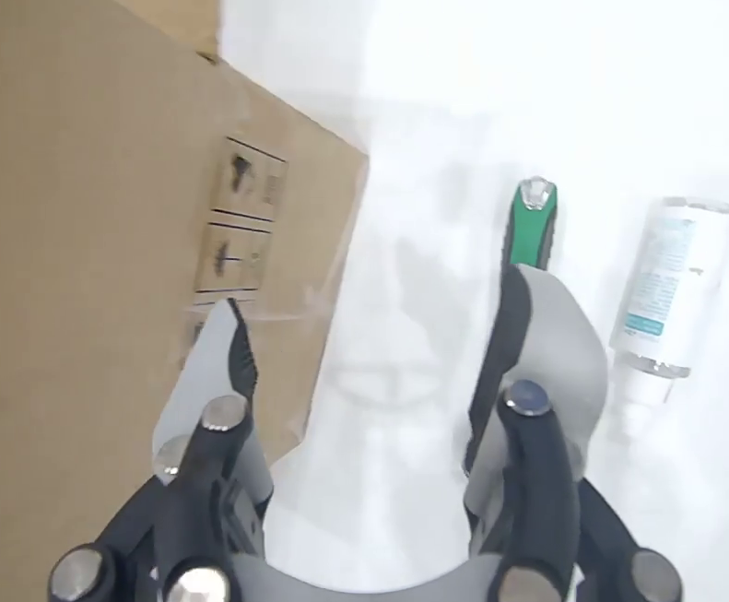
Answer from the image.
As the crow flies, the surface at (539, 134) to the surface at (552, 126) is 1cm.
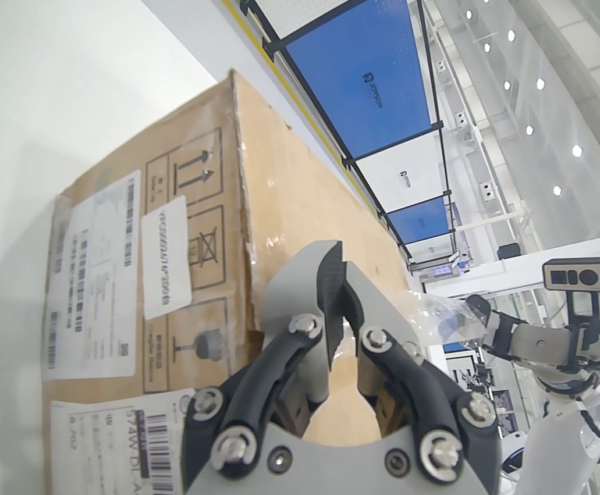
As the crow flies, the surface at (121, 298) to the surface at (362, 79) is 277cm.
